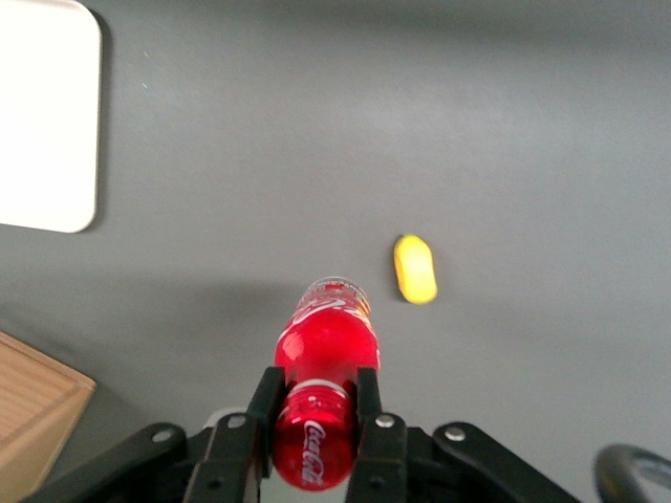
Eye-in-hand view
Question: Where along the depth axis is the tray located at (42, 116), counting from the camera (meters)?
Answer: 0.473

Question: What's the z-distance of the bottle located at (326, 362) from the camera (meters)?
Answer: 0.153

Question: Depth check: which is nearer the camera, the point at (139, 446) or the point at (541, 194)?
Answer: point at (139, 446)

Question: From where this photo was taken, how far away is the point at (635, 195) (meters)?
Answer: 0.514

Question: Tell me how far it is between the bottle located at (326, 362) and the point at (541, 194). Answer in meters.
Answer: 0.457

